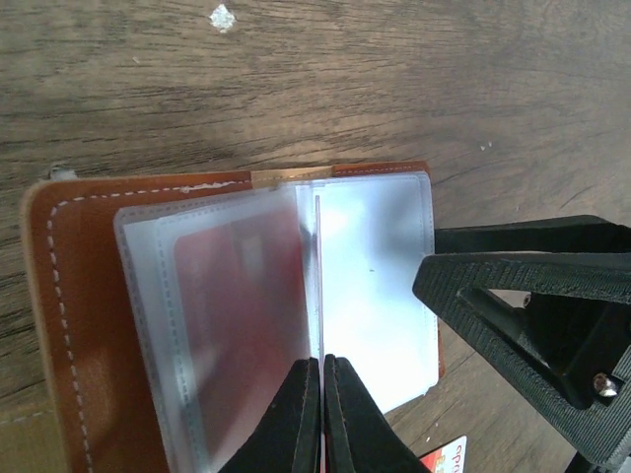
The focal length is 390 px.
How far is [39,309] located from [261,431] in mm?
65

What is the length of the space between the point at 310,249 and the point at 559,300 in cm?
10.7

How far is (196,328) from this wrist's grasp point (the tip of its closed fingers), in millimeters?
35

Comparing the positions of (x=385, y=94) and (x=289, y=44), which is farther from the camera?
(x=385, y=94)

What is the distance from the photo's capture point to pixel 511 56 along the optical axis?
219 millimetres

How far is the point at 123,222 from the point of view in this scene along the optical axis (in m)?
0.09

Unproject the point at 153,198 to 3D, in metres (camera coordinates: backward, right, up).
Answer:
(-0.100, -0.043, 0.011)

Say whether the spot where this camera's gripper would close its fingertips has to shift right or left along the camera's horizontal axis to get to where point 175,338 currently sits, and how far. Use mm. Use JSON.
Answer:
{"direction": "left", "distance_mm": 37}

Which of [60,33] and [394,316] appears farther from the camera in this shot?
[394,316]

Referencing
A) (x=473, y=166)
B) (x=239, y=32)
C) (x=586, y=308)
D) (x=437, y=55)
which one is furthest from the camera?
(x=473, y=166)

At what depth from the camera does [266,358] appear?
0.12 meters

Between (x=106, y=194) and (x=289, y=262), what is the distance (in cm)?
5.4

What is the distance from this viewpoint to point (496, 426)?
25.1 cm

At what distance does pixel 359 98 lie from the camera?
0.15 m

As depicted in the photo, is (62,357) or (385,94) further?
(385,94)

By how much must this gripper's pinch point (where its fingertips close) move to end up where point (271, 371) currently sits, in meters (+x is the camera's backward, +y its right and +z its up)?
(-0.024, -0.015, -0.006)

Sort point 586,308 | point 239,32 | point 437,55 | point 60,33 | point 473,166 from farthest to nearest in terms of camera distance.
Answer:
point 473,166 > point 437,55 > point 586,308 > point 239,32 > point 60,33

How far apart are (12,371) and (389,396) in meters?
0.12

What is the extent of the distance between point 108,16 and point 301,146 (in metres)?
0.07

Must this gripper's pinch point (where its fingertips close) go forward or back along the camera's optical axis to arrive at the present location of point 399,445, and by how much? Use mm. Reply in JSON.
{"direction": "back", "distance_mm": 40}

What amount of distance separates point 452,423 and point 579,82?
10.23 inches

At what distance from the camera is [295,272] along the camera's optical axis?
0.12 meters

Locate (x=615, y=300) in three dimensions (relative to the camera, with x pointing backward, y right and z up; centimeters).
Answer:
(-10.7, 8.3, -1.7)

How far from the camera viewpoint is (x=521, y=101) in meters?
0.23

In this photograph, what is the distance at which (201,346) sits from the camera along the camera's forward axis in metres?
0.10

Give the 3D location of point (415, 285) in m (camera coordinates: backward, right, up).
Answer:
(-0.136, 0.034, -0.016)

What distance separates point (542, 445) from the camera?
307 mm
